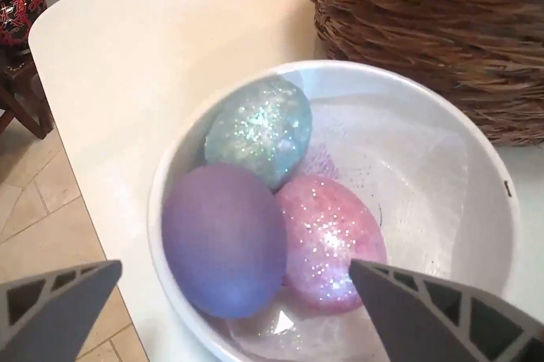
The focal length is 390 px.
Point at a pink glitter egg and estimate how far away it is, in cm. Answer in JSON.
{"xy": [327, 231], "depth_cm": 13.0}
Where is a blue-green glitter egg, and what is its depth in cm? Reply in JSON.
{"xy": [258, 133], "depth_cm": 14.9}
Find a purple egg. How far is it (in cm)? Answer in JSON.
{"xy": [222, 243], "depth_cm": 11.2}
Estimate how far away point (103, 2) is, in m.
0.311
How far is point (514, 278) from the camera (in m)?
0.120
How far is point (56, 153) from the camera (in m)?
1.199
